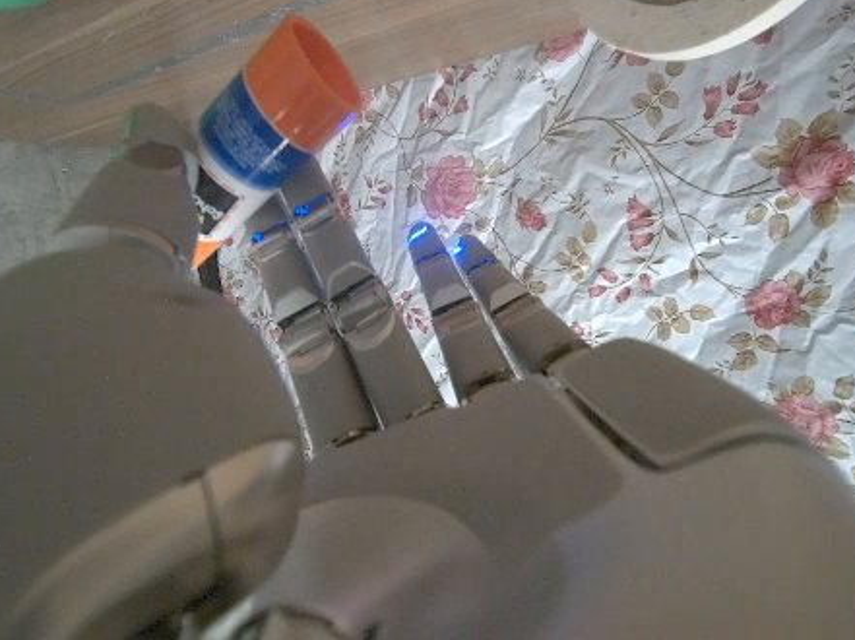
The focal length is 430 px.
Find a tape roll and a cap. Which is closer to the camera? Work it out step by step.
Tape roll: pixel (671, 30), depth ≈ 17.9 cm
Cap: pixel (299, 80), depth ≈ 10.6 cm
Depths: 10.6 < 17.9
Closer to the camera: cap
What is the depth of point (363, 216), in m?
0.670
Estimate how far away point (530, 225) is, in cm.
56.2
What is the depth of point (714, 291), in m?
0.475
